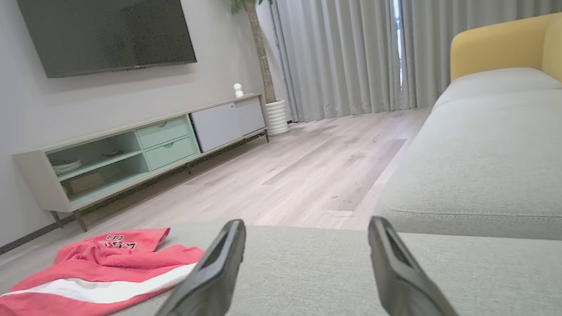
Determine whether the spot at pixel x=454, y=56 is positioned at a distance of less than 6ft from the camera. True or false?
false
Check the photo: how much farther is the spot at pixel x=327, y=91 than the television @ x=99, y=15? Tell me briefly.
5.4ft, approximately.
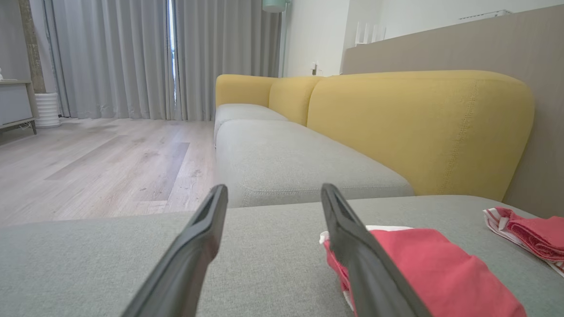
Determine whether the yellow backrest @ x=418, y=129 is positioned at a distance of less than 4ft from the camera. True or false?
true
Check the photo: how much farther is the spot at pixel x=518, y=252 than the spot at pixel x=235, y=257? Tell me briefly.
0.2ft, approximately.
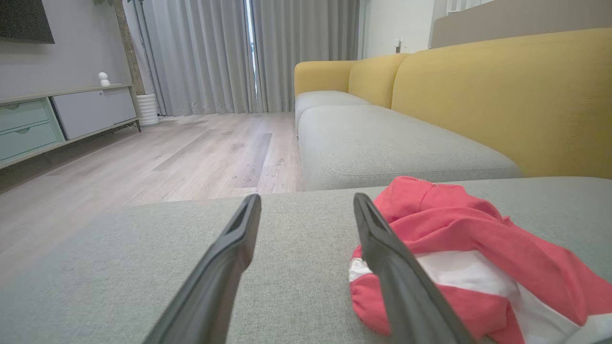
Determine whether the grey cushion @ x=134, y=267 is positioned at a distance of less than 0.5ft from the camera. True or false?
false
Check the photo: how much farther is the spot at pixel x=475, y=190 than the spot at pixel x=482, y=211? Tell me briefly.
0.7ft, approximately.
